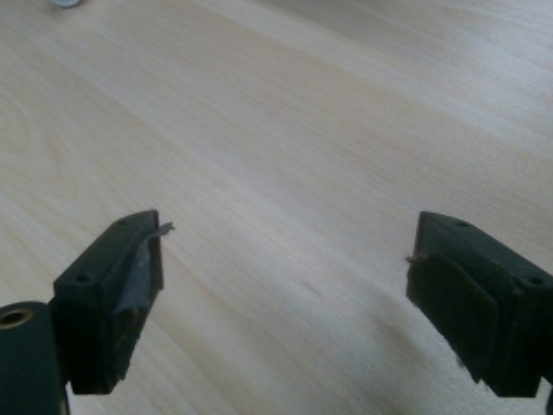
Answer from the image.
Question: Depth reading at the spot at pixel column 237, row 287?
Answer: 5.2 in

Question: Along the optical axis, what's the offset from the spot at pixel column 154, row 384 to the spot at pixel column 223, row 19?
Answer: 3.7 in

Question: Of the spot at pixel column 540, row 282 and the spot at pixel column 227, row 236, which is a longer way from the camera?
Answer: the spot at pixel column 227, row 236

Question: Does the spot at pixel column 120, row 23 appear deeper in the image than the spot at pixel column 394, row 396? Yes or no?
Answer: yes

